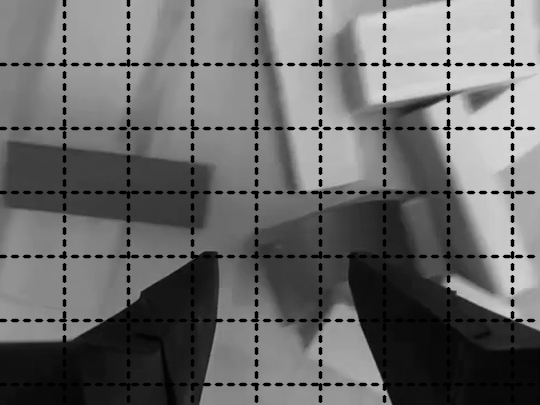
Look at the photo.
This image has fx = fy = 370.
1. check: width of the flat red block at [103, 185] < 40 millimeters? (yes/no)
Yes.
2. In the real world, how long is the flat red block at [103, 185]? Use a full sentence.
The actual length of the flat red block at [103, 185] is close to 74 millimeters.
